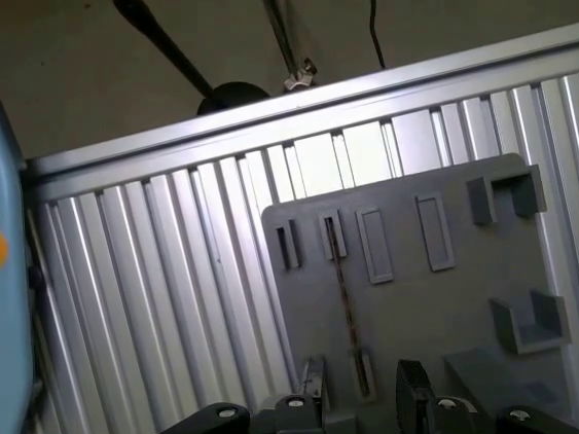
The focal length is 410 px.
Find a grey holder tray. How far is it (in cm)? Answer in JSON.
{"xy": [437, 251], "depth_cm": 30.7}
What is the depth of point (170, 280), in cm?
33.0
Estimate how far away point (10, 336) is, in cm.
29.5
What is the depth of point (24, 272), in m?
0.30
